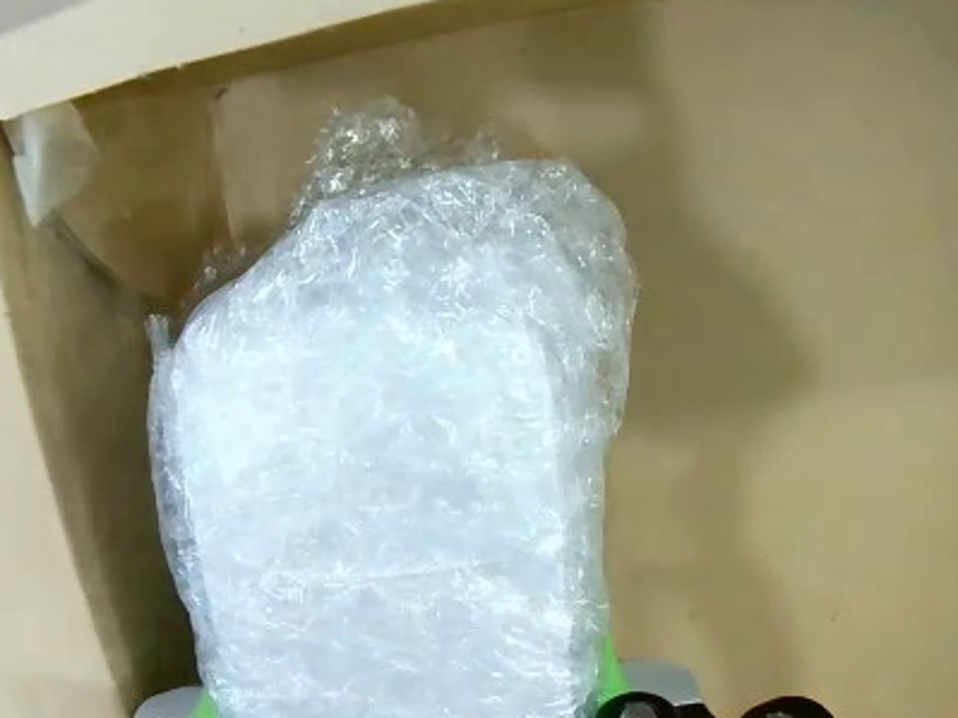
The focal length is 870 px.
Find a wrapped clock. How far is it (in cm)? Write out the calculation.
Position in the image: (404, 558)
Opposite edges: (161, 503), (601, 542)
Size in pixels = sqrt((601 - 161)^2 + (542 - 503)^2) = 442 px
True size: about 5.6 cm
Distance = focal length * true size / size in pixels = 870 * 5.6 / 442 = 11.0 cm
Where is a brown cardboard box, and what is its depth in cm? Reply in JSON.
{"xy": [831, 265], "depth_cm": 17.5}
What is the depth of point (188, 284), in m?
0.165
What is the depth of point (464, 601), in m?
0.104
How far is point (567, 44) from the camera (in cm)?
17.4
